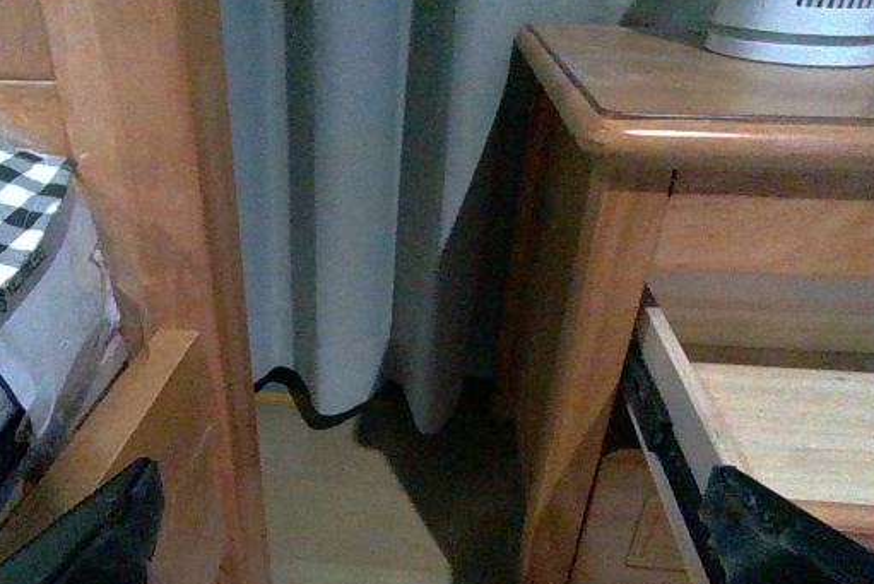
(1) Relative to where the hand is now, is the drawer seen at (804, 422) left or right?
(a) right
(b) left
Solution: a
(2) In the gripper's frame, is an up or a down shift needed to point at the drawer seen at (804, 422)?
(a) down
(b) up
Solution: a
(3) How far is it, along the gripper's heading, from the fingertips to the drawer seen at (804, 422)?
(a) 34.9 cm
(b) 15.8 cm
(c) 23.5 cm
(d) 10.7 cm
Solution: c
